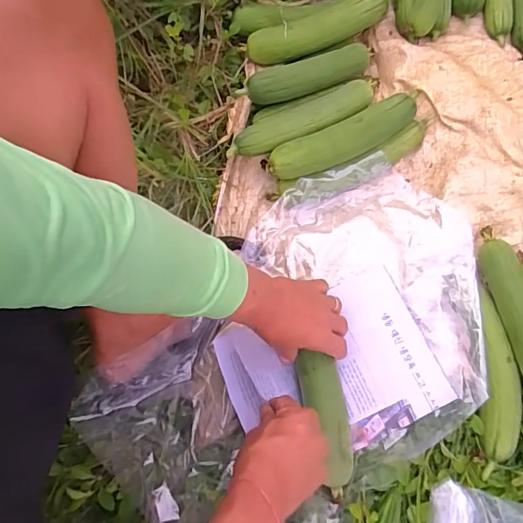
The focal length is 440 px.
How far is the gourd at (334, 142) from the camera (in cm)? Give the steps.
Edges: (271, 173), (417, 108)
True size ≈ 24.0 cm
Size in the image = √((417 − 271)² + (173 − 108)²) = 160 px
Distance from the camera = focal length × true size / size in the image = 440 × 24.0 / 160 = 66.0 cm
